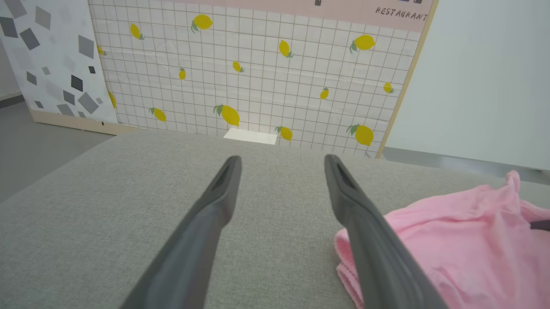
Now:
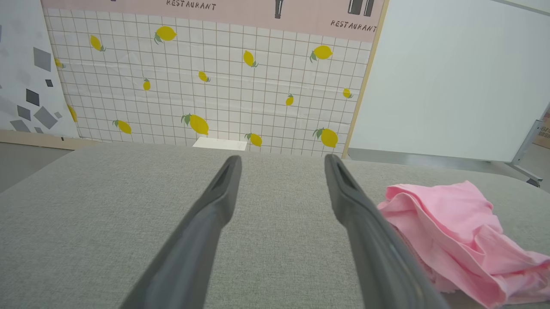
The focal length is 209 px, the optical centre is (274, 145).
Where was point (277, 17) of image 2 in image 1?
[317, 4]
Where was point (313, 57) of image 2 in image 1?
[353, 48]
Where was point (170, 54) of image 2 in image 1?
[206, 43]
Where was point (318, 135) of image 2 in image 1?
[352, 132]
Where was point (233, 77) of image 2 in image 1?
[267, 68]
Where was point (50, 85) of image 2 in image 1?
[93, 71]
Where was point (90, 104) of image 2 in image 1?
[129, 92]
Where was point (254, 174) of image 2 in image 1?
[293, 172]
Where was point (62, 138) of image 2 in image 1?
[102, 123]
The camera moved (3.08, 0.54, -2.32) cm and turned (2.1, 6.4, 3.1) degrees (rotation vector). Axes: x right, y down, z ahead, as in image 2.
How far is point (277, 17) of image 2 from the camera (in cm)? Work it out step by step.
In image 1: (317, 4)
Lens distortion: small
With the camera's turn undone = (317, 4) rotated by (-2.1, -6.4, -3.1) degrees = (285, 15)
Disparity in x = 285 - 277 = 8 px, too small to triangulate
Depth ≈ 74.8 cm
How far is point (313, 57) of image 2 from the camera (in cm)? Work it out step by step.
In image 1: (353, 48)
Lens distortion: small
With the camera's turn undone = (353, 48) rotated by (-2.1, -6.4, -3.1) degrees = (321, 57)
Disparity in x = 321 - 313 = 8 px, too small to triangulate
Depth ≈ 80.8 cm
